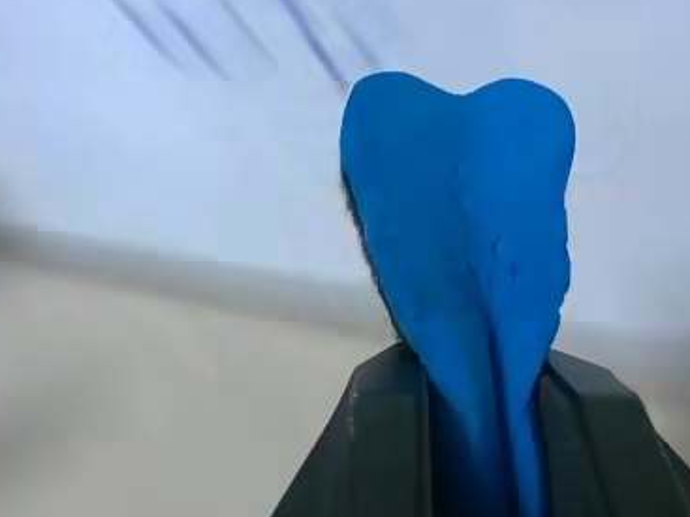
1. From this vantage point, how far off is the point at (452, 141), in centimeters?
10.1
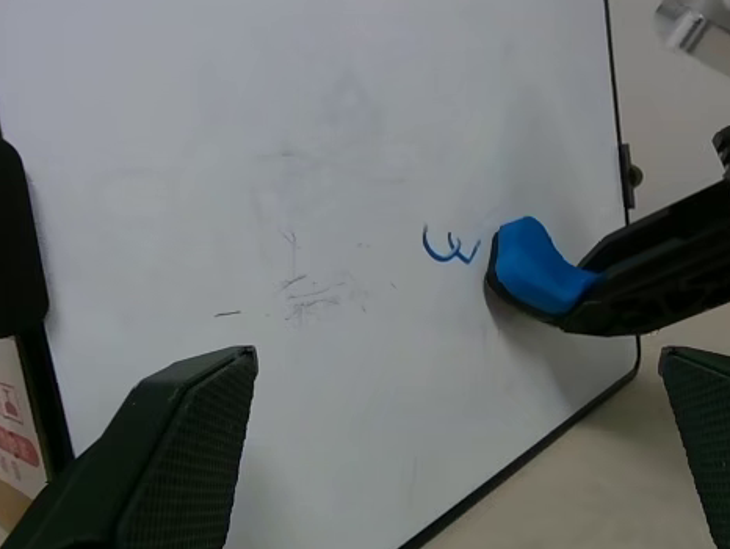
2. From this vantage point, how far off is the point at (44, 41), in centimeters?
11.9
